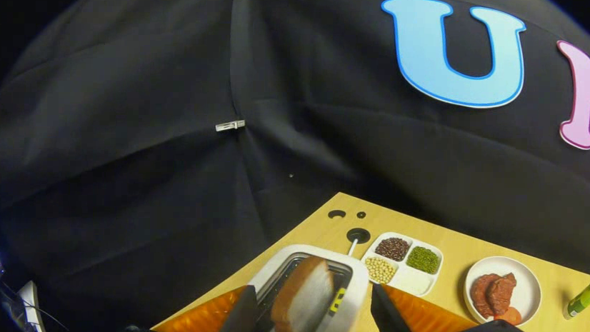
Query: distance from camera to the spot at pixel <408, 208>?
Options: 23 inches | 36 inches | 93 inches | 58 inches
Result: 23 inches
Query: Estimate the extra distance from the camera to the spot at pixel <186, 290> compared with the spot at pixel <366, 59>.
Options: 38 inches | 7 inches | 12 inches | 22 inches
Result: 7 inches
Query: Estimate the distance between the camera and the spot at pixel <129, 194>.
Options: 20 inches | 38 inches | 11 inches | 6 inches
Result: 20 inches
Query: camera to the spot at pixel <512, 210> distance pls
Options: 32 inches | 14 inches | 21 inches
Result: 14 inches
